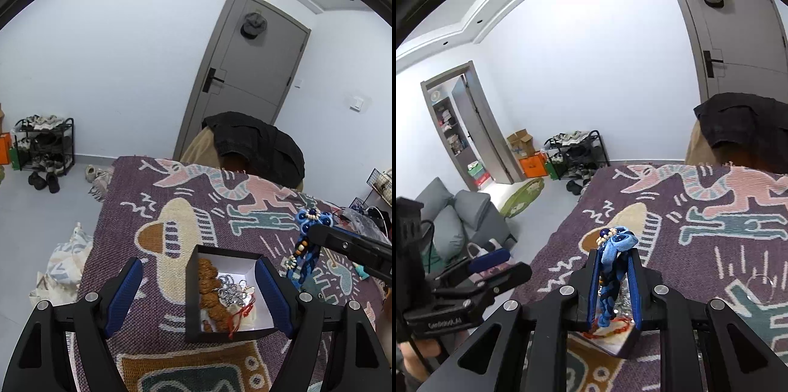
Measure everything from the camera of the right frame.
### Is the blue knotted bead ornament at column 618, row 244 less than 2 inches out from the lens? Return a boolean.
false

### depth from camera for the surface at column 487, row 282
4.7 inches

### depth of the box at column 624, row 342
5.6 inches

